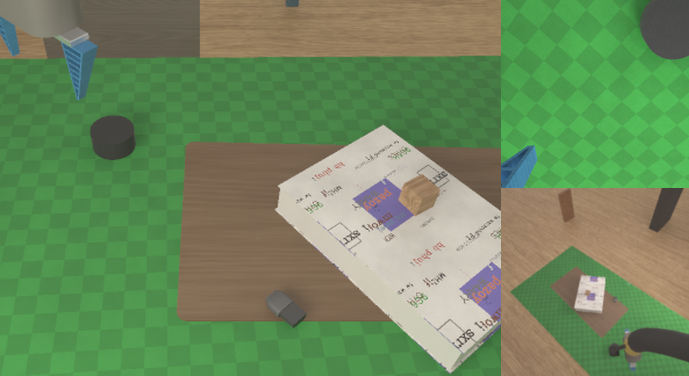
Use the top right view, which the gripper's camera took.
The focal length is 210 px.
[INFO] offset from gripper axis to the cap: Right: 26 mm, up: 44 mm
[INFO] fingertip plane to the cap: 79 mm
